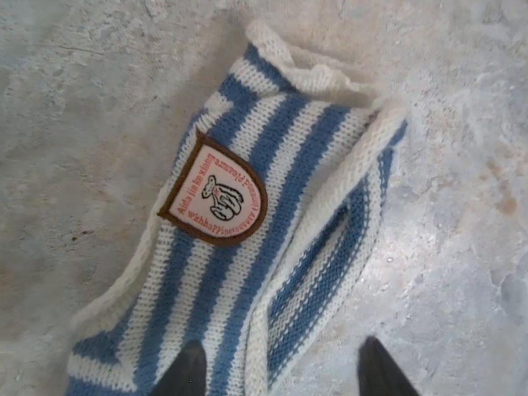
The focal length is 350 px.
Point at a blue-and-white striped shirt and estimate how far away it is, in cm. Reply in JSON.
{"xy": [273, 175], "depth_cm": 13.8}
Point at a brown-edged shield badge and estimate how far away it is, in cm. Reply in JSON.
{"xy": [218, 196], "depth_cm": 13.3}
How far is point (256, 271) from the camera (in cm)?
14.1
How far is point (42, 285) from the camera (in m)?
0.148
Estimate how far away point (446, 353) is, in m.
0.182
